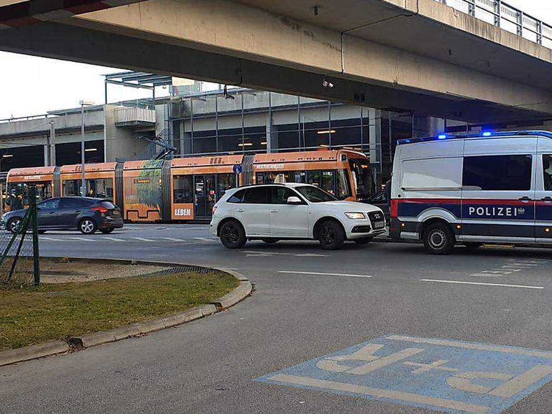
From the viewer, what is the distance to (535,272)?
37.9 ft

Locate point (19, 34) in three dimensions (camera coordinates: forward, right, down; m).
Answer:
(14.74, -5.74, -3.86)

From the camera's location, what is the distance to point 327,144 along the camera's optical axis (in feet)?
132

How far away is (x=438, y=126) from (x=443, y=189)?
2559cm

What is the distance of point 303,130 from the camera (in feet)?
134

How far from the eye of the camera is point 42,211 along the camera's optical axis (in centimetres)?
2741

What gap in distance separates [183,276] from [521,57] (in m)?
18.1

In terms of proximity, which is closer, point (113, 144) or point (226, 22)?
point (226, 22)

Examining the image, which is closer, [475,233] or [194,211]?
[475,233]

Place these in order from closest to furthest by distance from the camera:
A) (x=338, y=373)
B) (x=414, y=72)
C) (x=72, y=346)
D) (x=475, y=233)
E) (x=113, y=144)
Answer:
(x=338, y=373) < (x=72, y=346) < (x=475, y=233) < (x=414, y=72) < (x=113, y=144)

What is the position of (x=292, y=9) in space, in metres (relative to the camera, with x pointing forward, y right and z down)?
(17.00, 0.45, -5.20)

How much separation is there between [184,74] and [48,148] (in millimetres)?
41331

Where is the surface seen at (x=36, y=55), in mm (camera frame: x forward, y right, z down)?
(15556, -5655, -3583)

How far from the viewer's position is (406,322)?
7.56m

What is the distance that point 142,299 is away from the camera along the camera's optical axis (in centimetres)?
921

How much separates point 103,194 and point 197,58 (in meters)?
17.7

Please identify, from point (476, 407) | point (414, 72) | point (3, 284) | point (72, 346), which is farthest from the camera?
point (414, 72)

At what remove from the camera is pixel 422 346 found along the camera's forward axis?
6370 millimetres

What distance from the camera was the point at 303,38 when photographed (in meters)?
18.2

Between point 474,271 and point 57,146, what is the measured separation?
50905mm

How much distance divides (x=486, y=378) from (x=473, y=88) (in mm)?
22315

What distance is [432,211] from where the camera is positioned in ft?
49.0

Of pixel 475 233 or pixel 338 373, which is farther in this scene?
pixel 475 233
